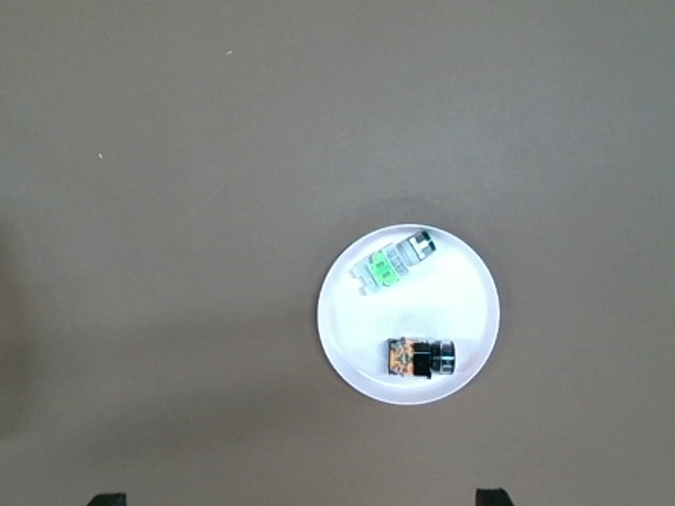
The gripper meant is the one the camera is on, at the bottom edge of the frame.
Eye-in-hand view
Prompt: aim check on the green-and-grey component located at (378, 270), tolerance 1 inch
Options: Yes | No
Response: No

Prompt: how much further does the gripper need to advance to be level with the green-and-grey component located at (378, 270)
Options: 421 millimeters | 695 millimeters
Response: 421 millimeters

